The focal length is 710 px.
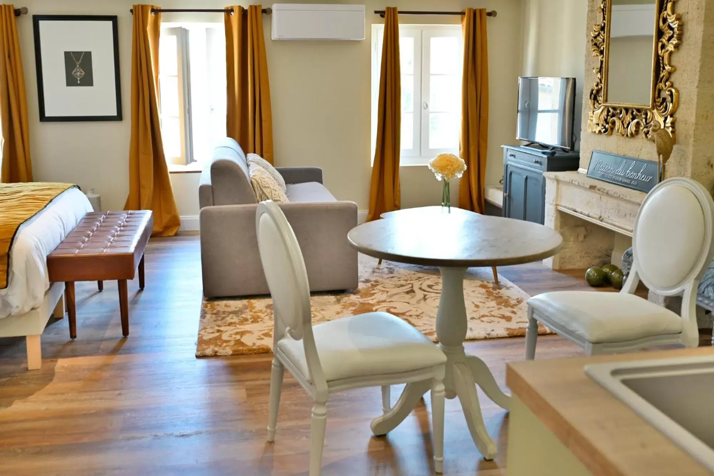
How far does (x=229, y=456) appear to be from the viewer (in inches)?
99.2

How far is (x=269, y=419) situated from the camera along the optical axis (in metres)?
2.60

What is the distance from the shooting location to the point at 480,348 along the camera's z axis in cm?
355

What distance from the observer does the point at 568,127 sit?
5410 millimetres

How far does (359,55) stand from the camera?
6.60 meters

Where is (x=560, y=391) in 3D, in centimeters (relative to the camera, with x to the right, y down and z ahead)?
(30, 23, 105)

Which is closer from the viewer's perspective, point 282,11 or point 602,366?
point 602,366

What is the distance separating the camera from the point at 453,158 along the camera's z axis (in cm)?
428

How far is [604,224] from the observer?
449 centimetres

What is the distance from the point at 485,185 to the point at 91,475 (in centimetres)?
526

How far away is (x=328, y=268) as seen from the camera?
4.42 metres

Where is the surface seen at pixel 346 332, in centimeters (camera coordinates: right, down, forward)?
(-4, 32, 238)

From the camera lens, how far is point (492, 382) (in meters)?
2.80

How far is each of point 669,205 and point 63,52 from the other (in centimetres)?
535

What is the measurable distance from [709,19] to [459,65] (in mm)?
3374

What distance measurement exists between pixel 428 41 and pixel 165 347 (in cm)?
436

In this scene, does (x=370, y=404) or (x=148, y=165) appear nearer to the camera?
(x=370, y=404)

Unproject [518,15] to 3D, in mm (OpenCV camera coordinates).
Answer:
(1534, -2119, 6762)

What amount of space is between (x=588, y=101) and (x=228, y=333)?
9.66 ft

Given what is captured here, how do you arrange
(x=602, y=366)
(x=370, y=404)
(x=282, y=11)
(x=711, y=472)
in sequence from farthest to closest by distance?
(x=282, y=11) → (x=370, y=404) → (x=602, y=366) → (x=711, y=472)

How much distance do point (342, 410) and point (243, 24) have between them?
440cm

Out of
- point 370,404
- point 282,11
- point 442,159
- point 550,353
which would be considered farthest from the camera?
point 282,11

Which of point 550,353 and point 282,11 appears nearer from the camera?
point 550,353
